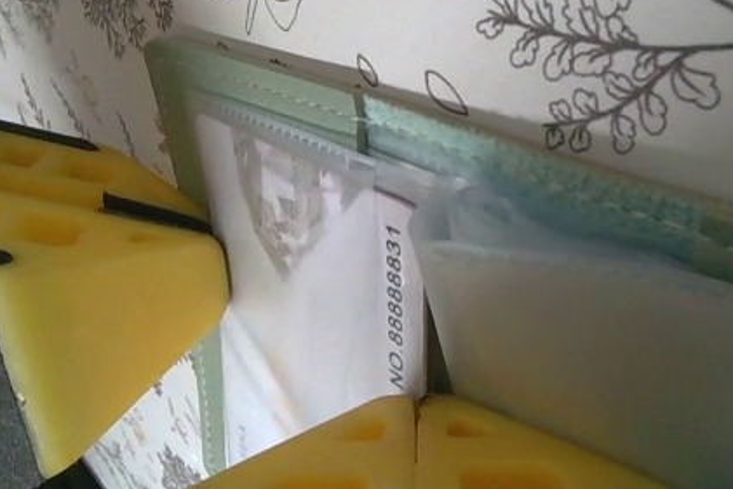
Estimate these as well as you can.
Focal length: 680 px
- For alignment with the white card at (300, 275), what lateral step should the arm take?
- left 1.7 cm
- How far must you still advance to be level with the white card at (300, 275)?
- approx. 1.8 cm
